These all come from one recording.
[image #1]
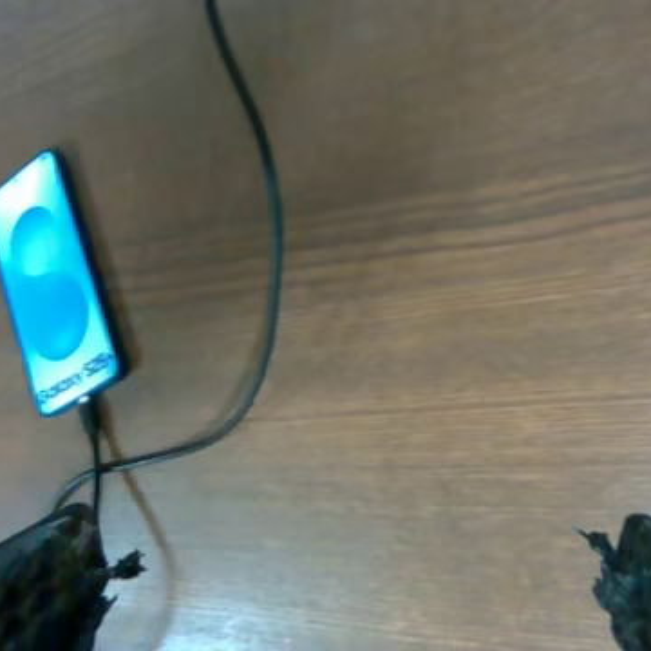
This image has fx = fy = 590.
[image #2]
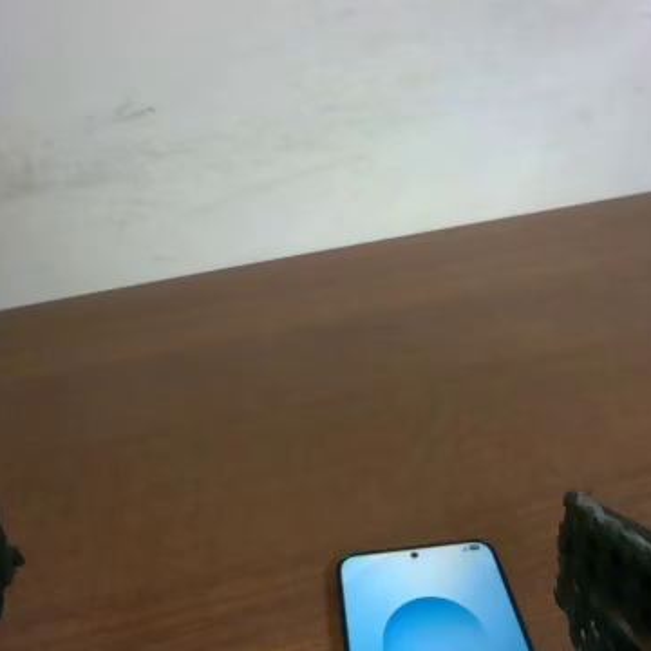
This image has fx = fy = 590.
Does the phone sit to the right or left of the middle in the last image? right
